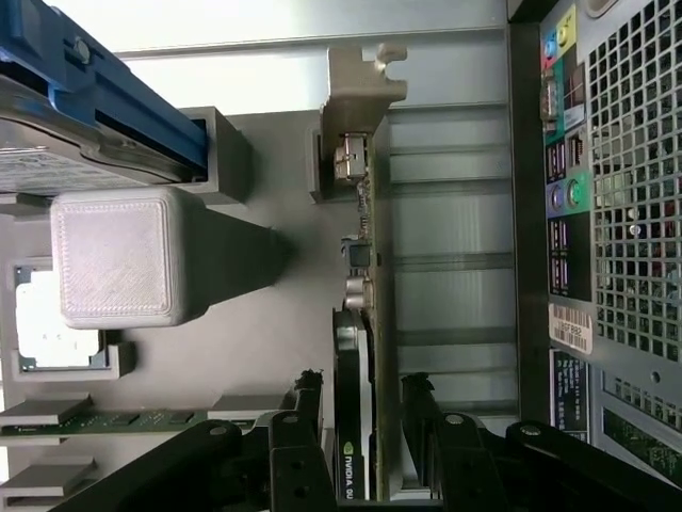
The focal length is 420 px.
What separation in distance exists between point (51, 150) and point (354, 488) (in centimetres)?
14.8

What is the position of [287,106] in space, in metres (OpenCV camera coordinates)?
(-0.029, -0.084, 0.228)

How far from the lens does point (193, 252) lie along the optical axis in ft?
0.29

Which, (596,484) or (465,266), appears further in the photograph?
(465,266)

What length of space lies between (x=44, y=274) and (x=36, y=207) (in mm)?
35

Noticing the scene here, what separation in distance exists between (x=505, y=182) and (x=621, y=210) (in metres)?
0.08

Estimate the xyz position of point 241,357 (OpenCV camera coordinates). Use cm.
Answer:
(-5.3, 5.2, 22.7)

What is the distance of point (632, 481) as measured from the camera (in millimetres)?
79

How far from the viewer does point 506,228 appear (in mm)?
221

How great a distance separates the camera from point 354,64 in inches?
3.94

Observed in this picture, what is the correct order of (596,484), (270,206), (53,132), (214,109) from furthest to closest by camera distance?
(270,206) > (214,109) > (53,132) > (596,484)

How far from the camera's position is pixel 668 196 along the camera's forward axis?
0.12 meters

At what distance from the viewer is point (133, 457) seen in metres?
0.23

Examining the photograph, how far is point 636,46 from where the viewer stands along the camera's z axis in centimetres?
13.7

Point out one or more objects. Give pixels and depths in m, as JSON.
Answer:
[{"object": "gpu", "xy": [352, 364], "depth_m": 0.147}, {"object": "silver end bracket", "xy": [360, 92], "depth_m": 0.101}]

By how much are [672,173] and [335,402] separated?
0.423ft

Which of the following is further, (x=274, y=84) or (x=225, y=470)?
(x=274, y=84)

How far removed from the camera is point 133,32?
23.2 centimetres
